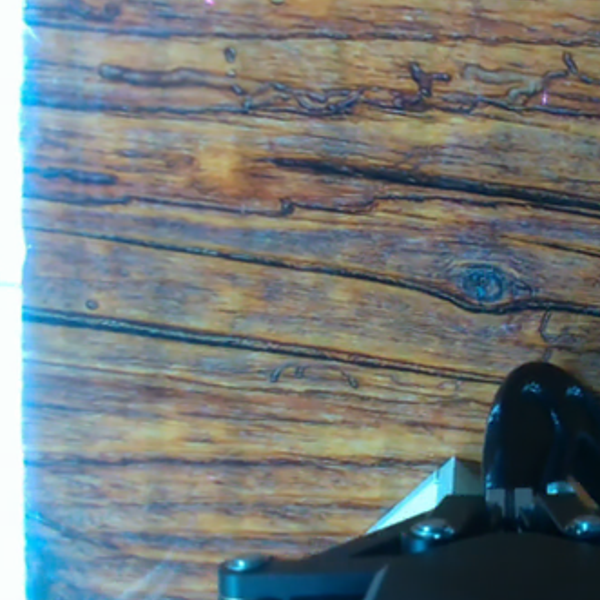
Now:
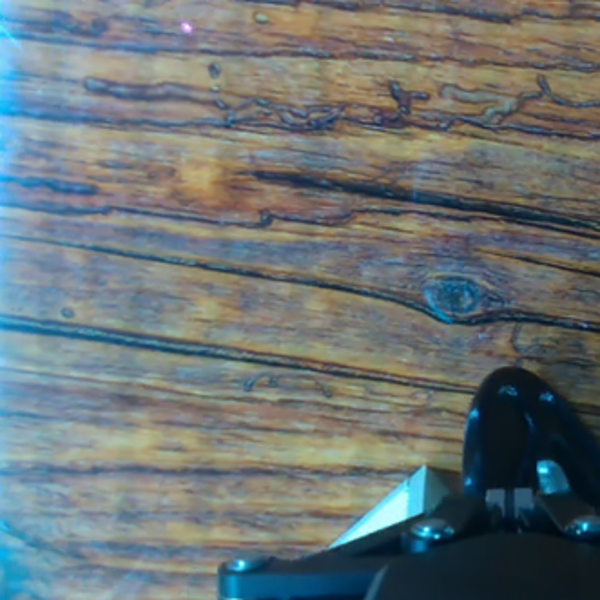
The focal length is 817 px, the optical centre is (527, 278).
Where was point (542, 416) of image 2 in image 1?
[569, 411]
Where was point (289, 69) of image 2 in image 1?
[305, 52]
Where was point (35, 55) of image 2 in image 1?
[50, 42]
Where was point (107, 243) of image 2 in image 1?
[129, 234]
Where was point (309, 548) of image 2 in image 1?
[338, 539]
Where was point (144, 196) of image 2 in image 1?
[163, 186]
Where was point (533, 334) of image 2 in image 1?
[563, 323]
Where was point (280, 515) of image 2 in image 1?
[309, 506]
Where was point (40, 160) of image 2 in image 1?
[59, 150]
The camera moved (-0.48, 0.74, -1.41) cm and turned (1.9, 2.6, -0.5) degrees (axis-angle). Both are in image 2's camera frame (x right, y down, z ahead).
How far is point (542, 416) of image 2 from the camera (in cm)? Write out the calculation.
Match in image 1: (569, 411)
Lens distortion: small
Corrected for the turn = (569, 411) rotated by (-1.9, -2.6, 0.5) degrees = (531, 439)
Shift in y = 439 - 416 = 23 px
Pixels from centre = 439 - 278 = 161 px
Depth = (focal length × move down - pixels from centre × move ahead) / shift = (817 × 0.74 - 161 × (-1.41)) / 23 = (604.58 - (-227.01)) / 23 = 831.59 / 23 = 36.2 cm
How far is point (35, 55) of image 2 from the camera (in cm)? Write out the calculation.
Match in image 1: (50, 42)
Lens distortion: small
Corrected for the turn = (50, 42) rotated by (-1.9, -2.6, 0.5) degrees = (6, 61)
Shift in x = 6 - 35 = -29 px
Pixels from centre = 6 - 527 = -521 px
Depth = (focal length × move right - pixels from centre × move ahead) / shift = (817 × (-0.48) - (-521) × (-1.41)) / (-29) = (-392.16 - 734.61) / (-29) = -1126.77 / (-29) = 38.9 cm
